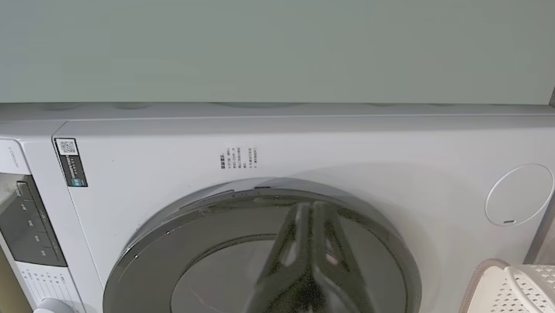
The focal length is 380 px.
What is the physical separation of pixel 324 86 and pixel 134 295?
1.333ft

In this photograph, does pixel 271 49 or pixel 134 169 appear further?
pixel 134 169

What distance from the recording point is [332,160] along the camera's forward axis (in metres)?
0.520

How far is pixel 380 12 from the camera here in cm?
45.7

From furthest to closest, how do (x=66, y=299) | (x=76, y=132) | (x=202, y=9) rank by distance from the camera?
(x=66, y=299) → (x=76, y=132) → (x=202, y=9)

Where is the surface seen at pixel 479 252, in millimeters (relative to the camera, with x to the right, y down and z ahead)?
(347, 165, 617)

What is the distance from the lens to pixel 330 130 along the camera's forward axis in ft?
1.657

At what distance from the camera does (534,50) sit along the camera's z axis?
0.486 m

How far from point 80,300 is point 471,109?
2.198ft

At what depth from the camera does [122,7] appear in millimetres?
443

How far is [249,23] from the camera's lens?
45.6cm

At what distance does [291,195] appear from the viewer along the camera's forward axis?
19.90 inches

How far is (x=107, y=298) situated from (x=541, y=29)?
2.289ft

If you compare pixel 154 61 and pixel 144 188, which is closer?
pixel 154 61

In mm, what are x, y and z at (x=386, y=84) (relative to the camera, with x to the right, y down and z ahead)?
(143, -93, 494)

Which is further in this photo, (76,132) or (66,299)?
(66,299)

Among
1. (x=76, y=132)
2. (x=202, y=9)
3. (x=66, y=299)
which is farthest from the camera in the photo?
(x=66, y=299)

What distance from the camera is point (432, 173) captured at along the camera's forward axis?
0.540m

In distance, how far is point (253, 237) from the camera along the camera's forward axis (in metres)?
0.553

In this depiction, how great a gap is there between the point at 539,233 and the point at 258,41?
573 mm

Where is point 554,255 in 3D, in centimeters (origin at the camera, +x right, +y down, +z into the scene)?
(48.0, 17.1, 60.6)

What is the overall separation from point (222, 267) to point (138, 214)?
15.2cm

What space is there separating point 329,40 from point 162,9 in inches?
7.58
